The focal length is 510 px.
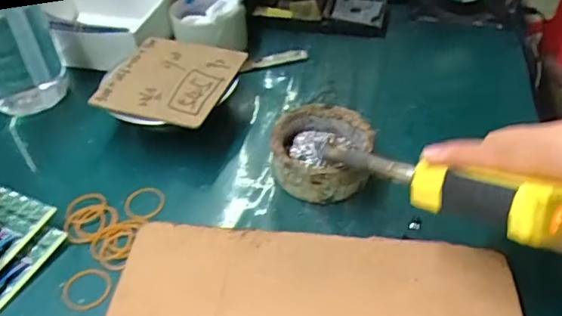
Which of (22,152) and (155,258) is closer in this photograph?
(155,258)

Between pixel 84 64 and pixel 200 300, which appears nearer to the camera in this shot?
pixel 200 300

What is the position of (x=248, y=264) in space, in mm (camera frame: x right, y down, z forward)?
(-23, 74, 356)

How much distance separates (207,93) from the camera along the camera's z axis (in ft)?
1.537

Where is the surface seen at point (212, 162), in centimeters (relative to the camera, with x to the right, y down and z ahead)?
(-6.1, 0.4, 45.9)

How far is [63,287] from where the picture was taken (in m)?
0.368

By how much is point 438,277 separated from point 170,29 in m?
0.419

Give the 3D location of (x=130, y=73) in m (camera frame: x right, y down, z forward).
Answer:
(-0.148, -0.083, 0.501)

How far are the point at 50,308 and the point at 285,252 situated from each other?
16.9cm

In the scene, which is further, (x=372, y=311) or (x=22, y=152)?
(x=22, y=152)

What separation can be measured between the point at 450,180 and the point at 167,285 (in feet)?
0.644

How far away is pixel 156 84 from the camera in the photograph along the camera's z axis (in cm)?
48.6

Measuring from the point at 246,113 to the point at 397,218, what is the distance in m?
0.218

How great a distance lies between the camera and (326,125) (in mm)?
466

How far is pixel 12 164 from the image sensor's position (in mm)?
573

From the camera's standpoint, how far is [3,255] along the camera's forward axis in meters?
0.376

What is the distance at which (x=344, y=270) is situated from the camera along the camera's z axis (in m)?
0.349

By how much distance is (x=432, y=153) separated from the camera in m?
0.311

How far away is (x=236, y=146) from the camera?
1.574 ft

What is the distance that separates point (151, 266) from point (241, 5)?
1.135 feet

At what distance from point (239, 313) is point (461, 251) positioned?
0.516ft

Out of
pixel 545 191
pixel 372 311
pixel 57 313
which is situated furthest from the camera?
pixel 57 313

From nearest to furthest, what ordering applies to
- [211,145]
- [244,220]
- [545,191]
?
1. [545,191]
2. [244,220]
3. [211,145]
